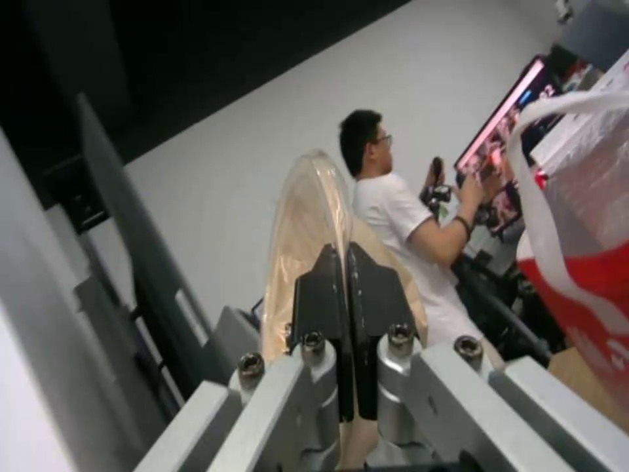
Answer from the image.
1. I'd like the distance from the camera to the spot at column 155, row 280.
From the viewpoint of this photo, the spot at column 155, row 280 is 0.48 metres away.
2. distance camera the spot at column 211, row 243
The camera sees the spot at column 211, row 243 at a depth of 2.45 metres.
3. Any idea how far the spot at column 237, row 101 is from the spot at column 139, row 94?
A straight line from the spot at column 237, row 101 to the spot at column 139, row 94 would be 0.81 metres long.
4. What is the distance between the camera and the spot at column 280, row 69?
The photo places the spot at column 280, row 69 at a depth of 3.15 metres.
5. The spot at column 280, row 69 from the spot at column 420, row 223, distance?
Taking depth into account, the spot at column 280, row 69 and the spot at column 420, row 223 are 2.44 metres apart.
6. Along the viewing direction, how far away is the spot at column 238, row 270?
The spot at column 238, row 270 lies at roughly 2.45 metres from the camera.
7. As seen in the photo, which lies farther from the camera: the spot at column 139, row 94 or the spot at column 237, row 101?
Between the spot at column 237, row 101 and the spot at column 139, row 94, the one that lies farther from the camera is the spot at column 237, row 101.
